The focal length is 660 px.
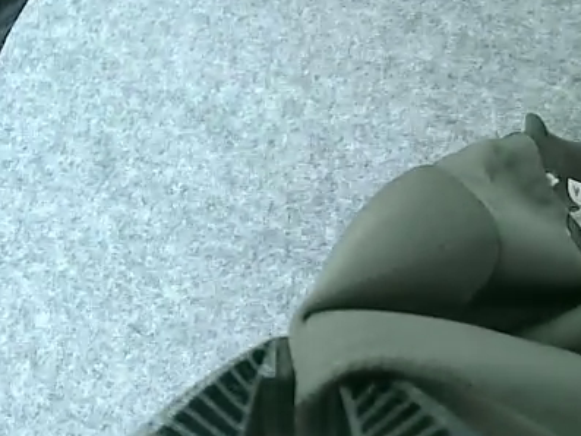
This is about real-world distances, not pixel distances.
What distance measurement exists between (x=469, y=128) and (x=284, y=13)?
0.394ft

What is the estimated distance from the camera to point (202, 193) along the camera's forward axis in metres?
0.358

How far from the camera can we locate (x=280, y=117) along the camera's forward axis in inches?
13.87

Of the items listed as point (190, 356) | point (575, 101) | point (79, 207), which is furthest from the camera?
point (79, 207)

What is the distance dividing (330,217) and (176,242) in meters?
0.085

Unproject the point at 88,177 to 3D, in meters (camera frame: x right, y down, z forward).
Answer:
(-0.112, -0.022, 0.379)

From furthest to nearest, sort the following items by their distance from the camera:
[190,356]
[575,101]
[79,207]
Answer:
[79,207] > [190,356] > [575,101]

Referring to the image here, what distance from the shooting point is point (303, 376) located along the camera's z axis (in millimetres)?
120

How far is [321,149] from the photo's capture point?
34.2 centimetres

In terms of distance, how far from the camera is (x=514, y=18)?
0.326 metres

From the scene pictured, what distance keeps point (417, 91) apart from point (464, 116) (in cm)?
2.7

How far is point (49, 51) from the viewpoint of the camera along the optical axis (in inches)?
15.98

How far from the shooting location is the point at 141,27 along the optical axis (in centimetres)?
39.0

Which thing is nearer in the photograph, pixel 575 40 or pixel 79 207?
pixel 575 40

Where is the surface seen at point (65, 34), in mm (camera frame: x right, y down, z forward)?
(-131, -107, 405)

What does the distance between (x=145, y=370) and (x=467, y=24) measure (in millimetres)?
242

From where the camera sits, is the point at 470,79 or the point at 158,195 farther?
the point at 158,195

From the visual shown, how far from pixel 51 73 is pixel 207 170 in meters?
0.118

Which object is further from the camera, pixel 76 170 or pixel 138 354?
pixel 76 170

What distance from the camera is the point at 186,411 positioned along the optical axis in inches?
4.22

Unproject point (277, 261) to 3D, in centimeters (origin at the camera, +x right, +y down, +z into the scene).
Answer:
(-0.7, 2.2, 33.7)

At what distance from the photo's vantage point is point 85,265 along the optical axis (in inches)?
14.51
